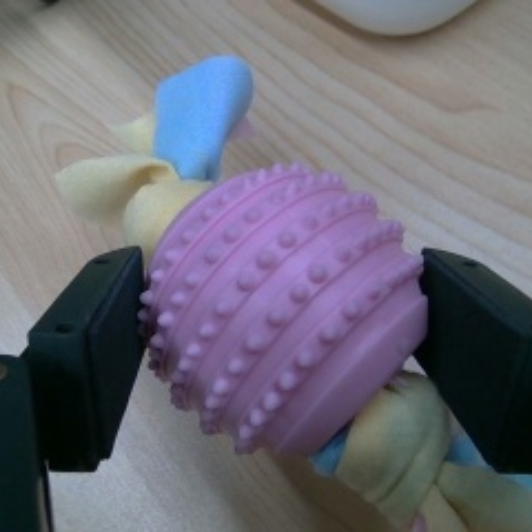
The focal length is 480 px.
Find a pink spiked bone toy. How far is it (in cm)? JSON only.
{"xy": [284, 311], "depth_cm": 7.8}
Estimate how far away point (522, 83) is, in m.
0.180
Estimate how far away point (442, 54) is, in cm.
19.0
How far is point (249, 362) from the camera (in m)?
0.080
